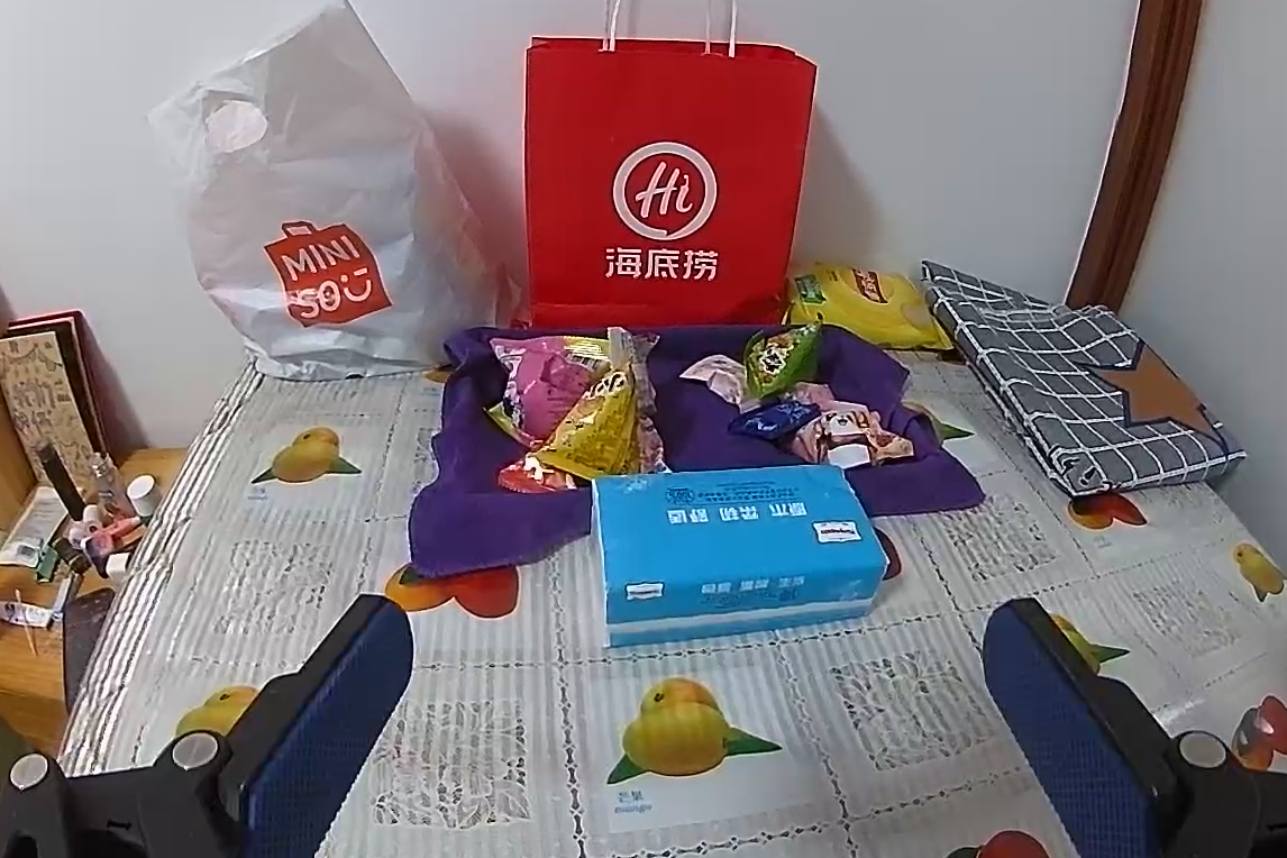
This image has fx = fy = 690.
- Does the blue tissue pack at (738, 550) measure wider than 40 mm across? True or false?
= true
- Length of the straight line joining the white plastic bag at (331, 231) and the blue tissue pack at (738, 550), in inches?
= 14.9
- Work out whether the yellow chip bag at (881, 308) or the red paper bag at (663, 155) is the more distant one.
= yellow chip bag
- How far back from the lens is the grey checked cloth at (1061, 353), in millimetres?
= 671
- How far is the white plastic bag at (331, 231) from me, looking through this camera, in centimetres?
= 46.0
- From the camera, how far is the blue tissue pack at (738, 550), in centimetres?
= 35.6
